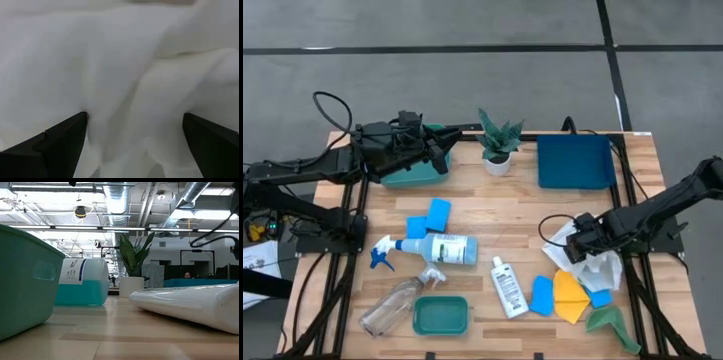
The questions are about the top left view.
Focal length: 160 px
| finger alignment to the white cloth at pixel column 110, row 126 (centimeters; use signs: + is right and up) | [-1.7, -0.7] |
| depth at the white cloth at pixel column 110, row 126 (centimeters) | 11.4 |
